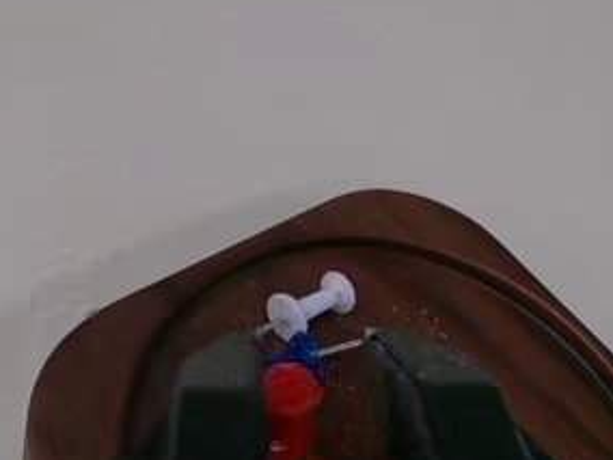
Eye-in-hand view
Query: I'm trying to figure out if the point at 223,327 or the point at 227,400 is closer to the camera. Which?
A) the point at 223,327 B) the point at 227,400
Result: B)
Query: What is the true 3D distance from the point at 288,312 to the point at 227,400?
A) 9.4 centimeters B) 5.4 centimeters
Result: B)
Query: Depth comparison between the point at 171,182 and the point at 536,366: which is farther?
A) the point at 536,366 B) the point at 171,182
Result: B)
Query: Camera distance of the point at 288,312?
A) 13.0 centimeters B) 6.2 centimeters C) 8.9 centimeters D) 4.2 centimeters
Result: A)
Query: If I'm looking through this camera, how far away is the point at 458,398?
A) 7.6 centimeters B) 12.5 centimeters
Result: A)
Query: what's the real distance the point at 458,398 to the point at 171,182
A) 18.4 centimeters B) 10.1 centimeters C) 5.6 centimeters
Result: B)
Query: Is it more than 10 centimeters from the camera to the point at 46,299?
A) No B) Yes
Result: B)
